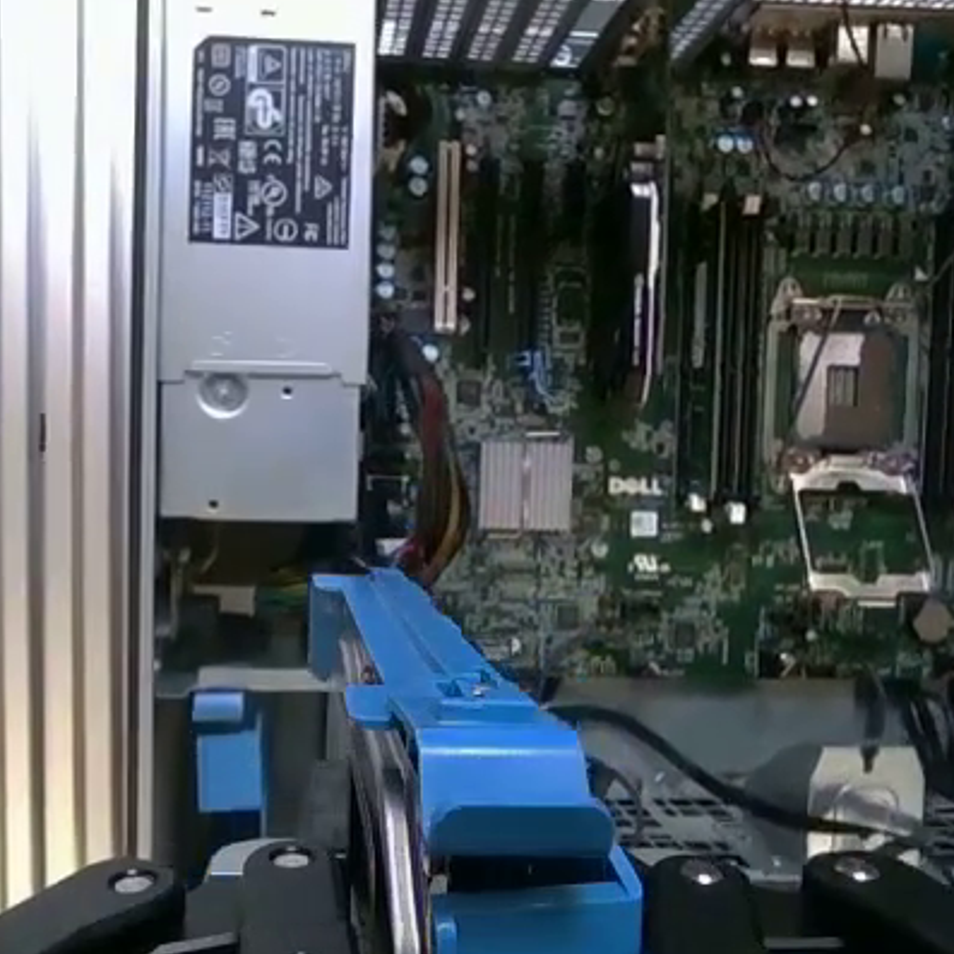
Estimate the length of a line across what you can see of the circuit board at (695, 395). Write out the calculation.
True span ≈ 28.5 cm
Endpoints: (691, 673), (701, 77)
Span in the image = √((701 − 691)² + (673 − 77)²) = 596 px
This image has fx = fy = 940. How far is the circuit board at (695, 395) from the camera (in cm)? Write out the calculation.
Distance from the camera = focal length × true span / span in the image = 940 × 28.5 / 596 = 44.9 cm
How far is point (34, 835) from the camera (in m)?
0.471
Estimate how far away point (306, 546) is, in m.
0.385
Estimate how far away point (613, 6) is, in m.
0.375
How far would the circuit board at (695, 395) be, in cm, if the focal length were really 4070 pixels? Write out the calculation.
Distance from the camera = focal length × true span / span in the image = 4070 × 28.5 / 596 = 194.6 cm
